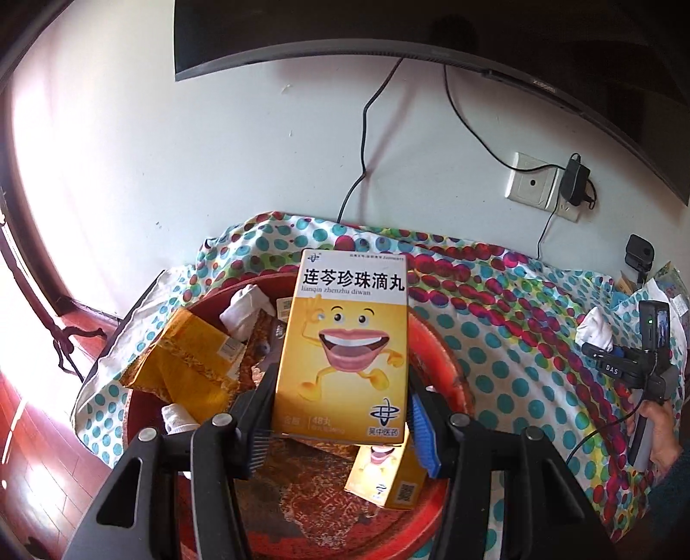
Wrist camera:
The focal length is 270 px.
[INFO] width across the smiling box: 4.9 cm
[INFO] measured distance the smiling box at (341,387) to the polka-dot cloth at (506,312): 34.0 cm
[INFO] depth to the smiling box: 9.5 cm
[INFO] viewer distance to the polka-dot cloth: 33.2 cm
